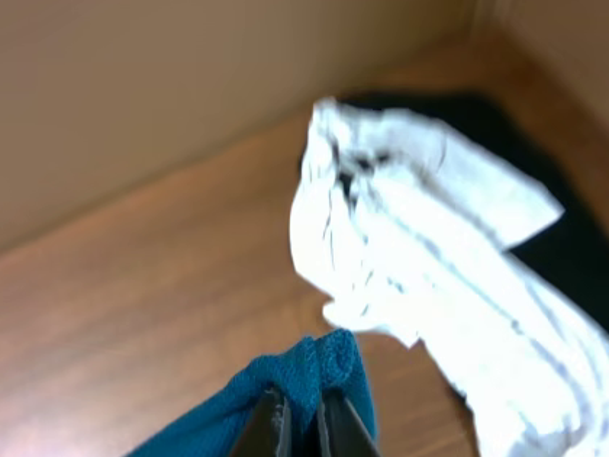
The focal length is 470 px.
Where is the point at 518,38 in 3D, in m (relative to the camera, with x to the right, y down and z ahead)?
(0.332, -0.294, 0.720)

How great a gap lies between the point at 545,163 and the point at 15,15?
63.6cm

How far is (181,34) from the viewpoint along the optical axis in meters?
0.566

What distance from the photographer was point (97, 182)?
70.8 cm

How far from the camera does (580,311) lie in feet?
1.698

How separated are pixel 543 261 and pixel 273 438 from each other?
56.2cm

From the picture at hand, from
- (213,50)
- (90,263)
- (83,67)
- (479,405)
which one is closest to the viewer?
(479,405)

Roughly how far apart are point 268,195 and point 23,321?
1.309 ft

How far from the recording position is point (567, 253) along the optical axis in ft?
1.804

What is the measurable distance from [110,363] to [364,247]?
36.8 centimetres

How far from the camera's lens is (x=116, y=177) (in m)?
0.718

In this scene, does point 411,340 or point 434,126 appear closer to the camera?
point 411,340

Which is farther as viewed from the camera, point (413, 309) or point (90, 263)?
point (90, 263)

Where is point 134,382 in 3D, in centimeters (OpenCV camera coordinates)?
(-21.9, 19.8, 60.5)

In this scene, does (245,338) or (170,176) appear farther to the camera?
(170,176)

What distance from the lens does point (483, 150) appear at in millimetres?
635

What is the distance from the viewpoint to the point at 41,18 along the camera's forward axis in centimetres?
48.4

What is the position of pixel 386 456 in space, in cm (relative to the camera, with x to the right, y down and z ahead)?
(8.9, 24.7, 50.6)

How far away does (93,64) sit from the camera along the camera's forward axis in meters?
0.552

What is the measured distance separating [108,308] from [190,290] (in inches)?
4.86

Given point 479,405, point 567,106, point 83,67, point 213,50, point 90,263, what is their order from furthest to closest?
1. point 90,263
2. point 567,106
3. point 213,50
4. point 83,67
5. point 479,405

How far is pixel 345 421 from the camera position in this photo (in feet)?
0.237

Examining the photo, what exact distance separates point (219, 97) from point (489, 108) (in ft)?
1.262
